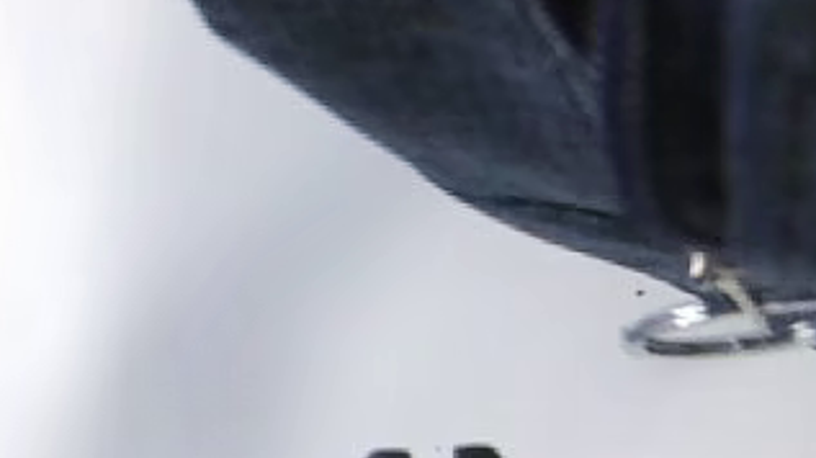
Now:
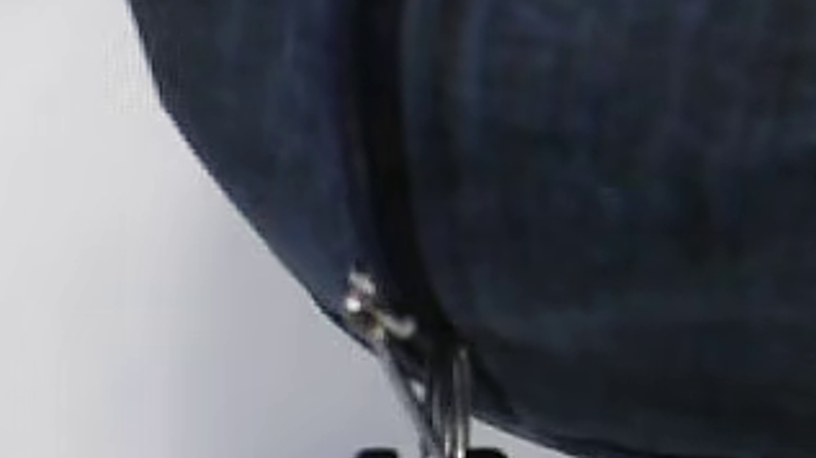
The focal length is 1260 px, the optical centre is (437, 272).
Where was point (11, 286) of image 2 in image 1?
out of view
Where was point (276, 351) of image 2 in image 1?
[161, 5]
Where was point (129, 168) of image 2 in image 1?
out of view
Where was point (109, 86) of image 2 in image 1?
out of view
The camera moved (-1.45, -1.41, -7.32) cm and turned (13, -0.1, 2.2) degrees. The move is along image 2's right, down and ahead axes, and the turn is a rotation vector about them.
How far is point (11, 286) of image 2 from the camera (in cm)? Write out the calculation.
Match in image 1: out of view, so can't triangulate
Depth ≈ 40.3 cm
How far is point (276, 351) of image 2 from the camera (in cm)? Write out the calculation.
Match in image 1: (161, 5)
Lens distortion: small
Corrected for the turn = (161, 5) rotated by (-13, 0.1, -2.2) degrees = (165, 305)
Parallax in x = 165 − 276 = -111 px
Pixels from centre = 165 − 437 = -272 px
Depth = (focal length × move right − pixels from centre × move ahead) / parallax = (1260 × (-1.45) − (-272) × (-7.32)) / (-111) = (-1827 − 1991.04) / (-111) = -3818.04 / (-111) = 34.4 cm
